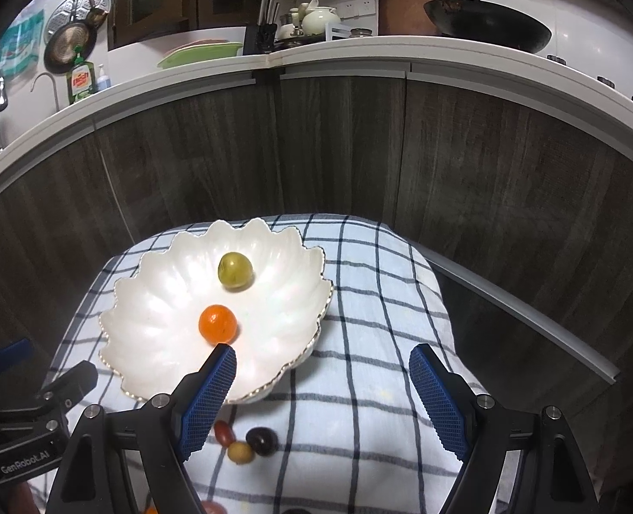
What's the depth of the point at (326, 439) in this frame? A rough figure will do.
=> 20 cm
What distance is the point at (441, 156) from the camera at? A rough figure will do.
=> 38 cm
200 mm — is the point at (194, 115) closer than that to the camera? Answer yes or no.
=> no
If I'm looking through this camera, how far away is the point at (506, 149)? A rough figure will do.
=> 29 cm
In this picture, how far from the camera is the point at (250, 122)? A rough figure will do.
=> 61 cm
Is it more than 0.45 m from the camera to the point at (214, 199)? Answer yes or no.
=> yes
